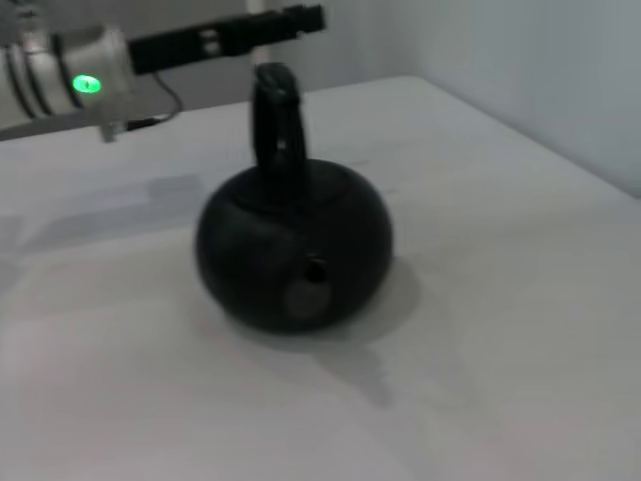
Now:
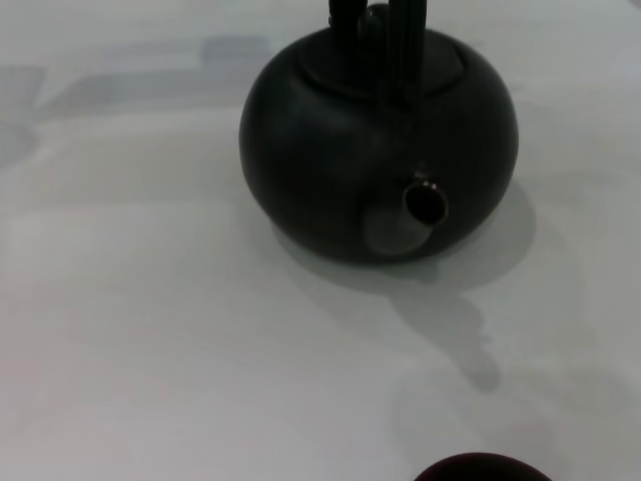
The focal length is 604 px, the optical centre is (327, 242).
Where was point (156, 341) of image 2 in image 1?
[138, 407]
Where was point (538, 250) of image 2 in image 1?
[422, 308]
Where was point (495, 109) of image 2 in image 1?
[370, 210]
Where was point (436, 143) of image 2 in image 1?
[330, 237]
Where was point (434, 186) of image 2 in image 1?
[322, 261]
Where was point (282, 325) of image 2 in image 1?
[234, 384]
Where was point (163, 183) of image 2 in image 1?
[133, 292]
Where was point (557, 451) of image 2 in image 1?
[437, 442]
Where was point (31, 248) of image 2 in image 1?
[31, 352]
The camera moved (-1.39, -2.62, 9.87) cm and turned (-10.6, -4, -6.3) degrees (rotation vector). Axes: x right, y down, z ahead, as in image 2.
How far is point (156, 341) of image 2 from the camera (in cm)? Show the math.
In image 1: (138, 407)
Lens distortion: small
Without the rotation = (138, 407) rotated by (10.6, 4, 6.3) degrees = (178, 271)
Shift in y = 271 - 341 = -70 px
Pixels from centre = 271 - 242 = 29 px
Depth = (focal length · move down - pixels from centre · move ahead) / shift = (604 · (-2.62) - 29 · 9.87) / (-70) = (-1582.48 - 286.23) / (-70) = -1868.71 / (-70) = 26.7 cm
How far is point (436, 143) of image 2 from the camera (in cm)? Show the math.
In image 1: (330, 237)
Lens distortion: small
Without the rotation = (330, 237) rotated by (10.6, 4, 6.3) degrees = (380, 127)
Shift in x = 380 - 436 = -56 px
Pixels from centre = 380 - 327 = 53 px
Depth = (focal length · move right - pixels from centre · move ahead) / shift = (604 · (-1.39) - 53 · 9.87) / (-56) = (-839.56 - 523.11) / (-56) = -1362.67 / (-56) = 24.3 cm
